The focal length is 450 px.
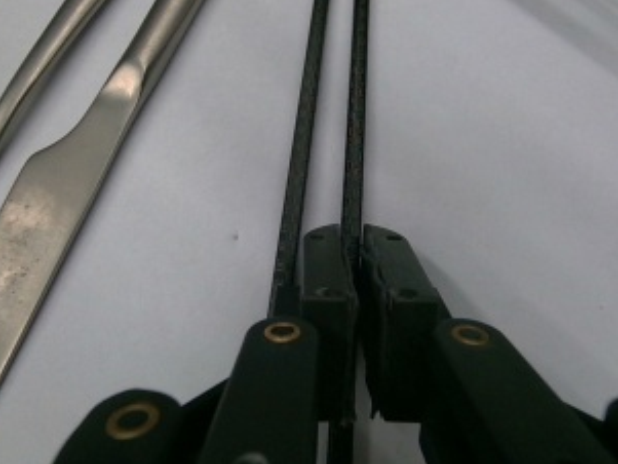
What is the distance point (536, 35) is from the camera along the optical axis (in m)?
0.13

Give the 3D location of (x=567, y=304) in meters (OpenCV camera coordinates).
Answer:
(0.062, 0.018, 0.107)

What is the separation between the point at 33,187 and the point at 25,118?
0.02 m

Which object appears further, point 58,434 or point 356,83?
point 356,83

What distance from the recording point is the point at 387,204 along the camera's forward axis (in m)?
0.11

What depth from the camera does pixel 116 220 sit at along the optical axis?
112 millimetres

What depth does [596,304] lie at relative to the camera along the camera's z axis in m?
0.11

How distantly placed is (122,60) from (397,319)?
10.5 centimetres

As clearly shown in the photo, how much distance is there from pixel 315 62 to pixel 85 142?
6.6cm

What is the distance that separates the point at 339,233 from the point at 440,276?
0.03 m

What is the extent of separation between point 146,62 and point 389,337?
10.1cm

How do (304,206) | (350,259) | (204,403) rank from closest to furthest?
(204,403) → (350,259) → (304,206)

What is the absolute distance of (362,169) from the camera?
117 millimetres

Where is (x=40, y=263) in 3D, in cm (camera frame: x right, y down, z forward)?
(-6.5, 0.8, 10.8)

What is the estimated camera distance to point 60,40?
127mm

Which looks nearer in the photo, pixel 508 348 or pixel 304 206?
pixel 508 348

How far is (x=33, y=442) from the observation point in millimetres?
97

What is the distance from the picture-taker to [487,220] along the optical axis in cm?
11.3

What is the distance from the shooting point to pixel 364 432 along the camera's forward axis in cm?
8.4

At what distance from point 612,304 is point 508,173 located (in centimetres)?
4.0

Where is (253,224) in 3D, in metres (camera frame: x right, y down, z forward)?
(-0.014, -0.002, 0.112)

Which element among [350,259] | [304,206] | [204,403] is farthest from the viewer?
[304,206]

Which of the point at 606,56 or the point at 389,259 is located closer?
the point at 389,259
